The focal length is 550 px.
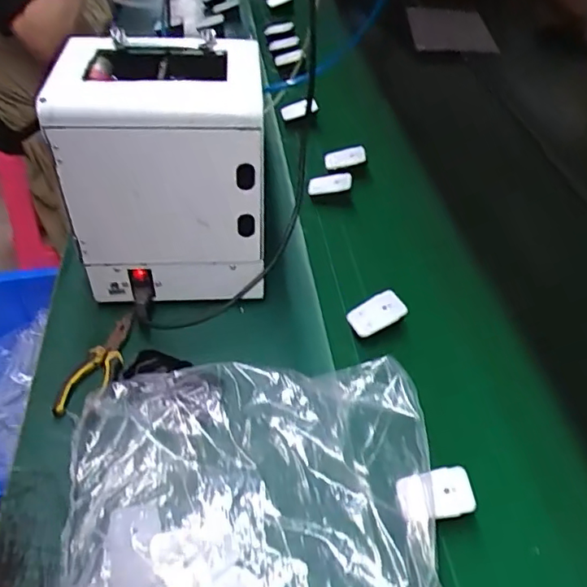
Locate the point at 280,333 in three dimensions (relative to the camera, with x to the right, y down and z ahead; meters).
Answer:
(-0.018, 0.054, 0.734)

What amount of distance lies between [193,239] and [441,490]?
1.228 ft

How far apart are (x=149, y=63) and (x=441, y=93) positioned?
106.5cm

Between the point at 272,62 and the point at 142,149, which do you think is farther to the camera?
the point at 272,62

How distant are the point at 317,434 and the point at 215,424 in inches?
4.28

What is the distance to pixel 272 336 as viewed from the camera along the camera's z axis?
734 millimetres

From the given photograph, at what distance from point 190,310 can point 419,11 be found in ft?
3.80

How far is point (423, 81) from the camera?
4.816ft

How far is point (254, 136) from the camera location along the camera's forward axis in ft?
1.78

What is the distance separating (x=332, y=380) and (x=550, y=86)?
1212 mm

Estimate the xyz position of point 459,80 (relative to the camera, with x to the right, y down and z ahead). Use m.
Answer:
(0.438, -0.563, 1.452)

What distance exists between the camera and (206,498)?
0.50 meters

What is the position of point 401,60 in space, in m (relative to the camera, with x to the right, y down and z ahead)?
(0.279, -0.603, 1.425)

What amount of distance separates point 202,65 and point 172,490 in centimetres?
44.3

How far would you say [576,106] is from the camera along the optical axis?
1440 millimetres

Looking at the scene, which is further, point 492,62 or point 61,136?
point 492,62

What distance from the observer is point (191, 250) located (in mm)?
647

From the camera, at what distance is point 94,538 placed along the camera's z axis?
512 mm

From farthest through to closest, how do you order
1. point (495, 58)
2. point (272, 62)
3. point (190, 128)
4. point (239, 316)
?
1. point (495, 58)
2. point (272, 62)
3. point (239, 316)
4. point (190, 128)

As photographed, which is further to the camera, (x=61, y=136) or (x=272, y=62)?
(x=272, y=62)

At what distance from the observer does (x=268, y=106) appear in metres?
0.95

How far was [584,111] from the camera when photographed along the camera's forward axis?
143.9 centimetres

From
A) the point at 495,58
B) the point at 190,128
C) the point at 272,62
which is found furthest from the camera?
the point at 495,58
